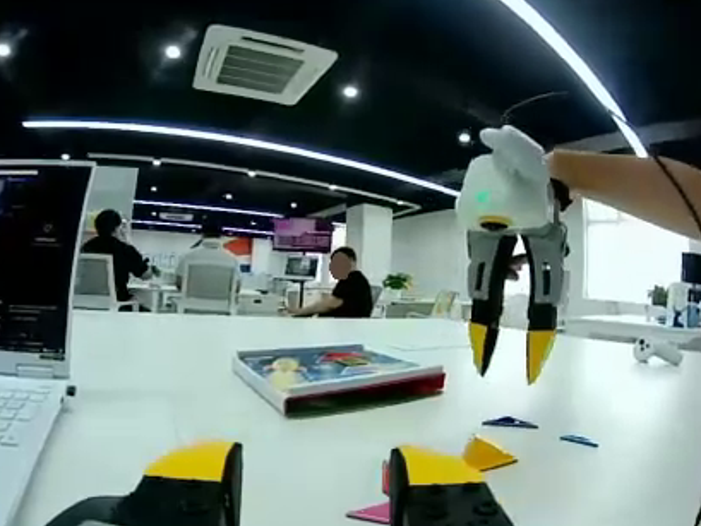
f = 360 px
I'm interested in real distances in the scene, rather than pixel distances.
Euclidean the spot at (429, 155)–the spot at (299, 233):
1.80 m.
lens-to-spot at (559, 143) distance:
3.36 m.
camera range to the spot at (299, 233):
4.28 m.
the spot at (203, 52) distance from viewpoint:
2.00 m.
estimated depth of the spot at (557, 105):
2.73 m.
estimated depth of the spot at (429, 155):
3.98 m.
